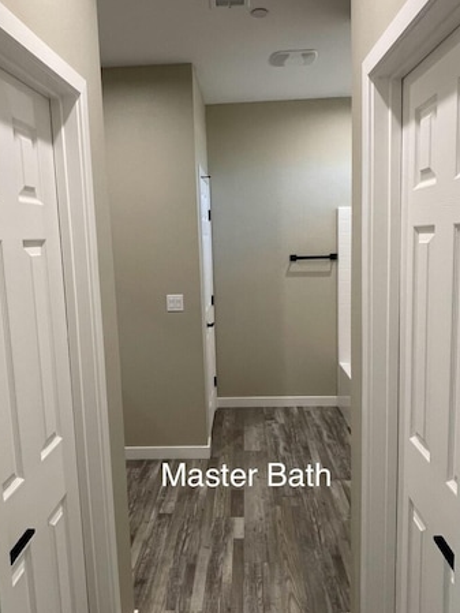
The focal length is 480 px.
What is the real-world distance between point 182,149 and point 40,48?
206 centimetres

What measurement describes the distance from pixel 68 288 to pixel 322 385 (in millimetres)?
3313

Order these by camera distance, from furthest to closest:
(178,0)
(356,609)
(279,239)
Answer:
1. (279,239)
2. (178,0)
3. (356,609)

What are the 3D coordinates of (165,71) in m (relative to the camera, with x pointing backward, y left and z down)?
(-3.12, 0.43, -1.57)

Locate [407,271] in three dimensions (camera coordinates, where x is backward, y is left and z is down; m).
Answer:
(-1.40, -0.52, -0.11)

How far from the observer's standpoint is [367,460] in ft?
5.12

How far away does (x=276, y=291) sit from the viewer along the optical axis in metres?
4.31

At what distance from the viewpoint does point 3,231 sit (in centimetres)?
114

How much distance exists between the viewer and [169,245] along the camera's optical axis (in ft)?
10.8

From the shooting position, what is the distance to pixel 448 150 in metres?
1.12

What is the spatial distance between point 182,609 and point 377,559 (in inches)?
39.9

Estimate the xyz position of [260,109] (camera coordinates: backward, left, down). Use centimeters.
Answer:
(-412, -26, -172)

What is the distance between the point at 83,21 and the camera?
1555mm

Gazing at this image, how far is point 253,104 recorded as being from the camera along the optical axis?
4125mm

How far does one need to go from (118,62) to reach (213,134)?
1275mm

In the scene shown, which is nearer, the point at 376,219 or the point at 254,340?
the point at 376,219

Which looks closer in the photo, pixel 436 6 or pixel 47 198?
pixel 436 6

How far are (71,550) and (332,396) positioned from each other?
3.24 meters

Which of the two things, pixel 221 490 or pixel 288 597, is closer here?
pixel 288 597

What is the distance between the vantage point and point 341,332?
4.23 m

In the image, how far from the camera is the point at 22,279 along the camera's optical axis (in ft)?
4.07

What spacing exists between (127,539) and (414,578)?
3.57 ft

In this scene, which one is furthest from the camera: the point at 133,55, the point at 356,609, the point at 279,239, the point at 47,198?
the point at 279,239
